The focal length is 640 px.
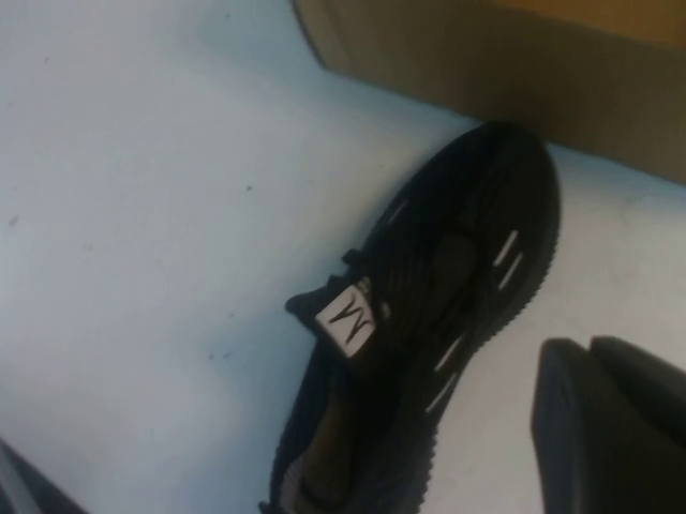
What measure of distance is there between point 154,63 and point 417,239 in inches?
11.83

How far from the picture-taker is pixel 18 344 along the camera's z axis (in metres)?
0.477

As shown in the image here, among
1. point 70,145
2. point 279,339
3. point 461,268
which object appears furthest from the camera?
point 70,145

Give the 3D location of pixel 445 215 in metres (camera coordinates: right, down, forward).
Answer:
(0.064, -0.028, 0.368)

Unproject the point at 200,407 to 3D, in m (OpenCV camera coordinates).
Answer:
(-0.087, 0.094, 0.422)

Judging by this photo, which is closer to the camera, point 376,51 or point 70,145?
point 376,51

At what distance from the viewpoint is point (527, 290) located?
358mm

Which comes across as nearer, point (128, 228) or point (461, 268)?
point (461, 268)

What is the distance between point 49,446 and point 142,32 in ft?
1.120

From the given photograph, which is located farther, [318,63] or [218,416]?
[318,63]

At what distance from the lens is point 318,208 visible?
17.68 inches

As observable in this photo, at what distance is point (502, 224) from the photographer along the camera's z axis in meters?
0.359

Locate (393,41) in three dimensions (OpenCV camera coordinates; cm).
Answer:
(3.6, -13.4, 39.0)

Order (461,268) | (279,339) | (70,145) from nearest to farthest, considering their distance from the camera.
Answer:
(461,268) < (279,339) < (70,145)

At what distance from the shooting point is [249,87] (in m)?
0.502

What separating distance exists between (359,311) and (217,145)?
212mm

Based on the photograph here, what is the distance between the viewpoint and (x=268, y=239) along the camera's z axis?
0.451 meters

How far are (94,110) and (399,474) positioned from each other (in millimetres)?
390

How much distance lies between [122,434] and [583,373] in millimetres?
388

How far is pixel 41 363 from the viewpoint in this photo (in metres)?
0.466

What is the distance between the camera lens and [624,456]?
0.077 m

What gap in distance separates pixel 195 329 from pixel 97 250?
0.359 ft

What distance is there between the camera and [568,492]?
99 mm
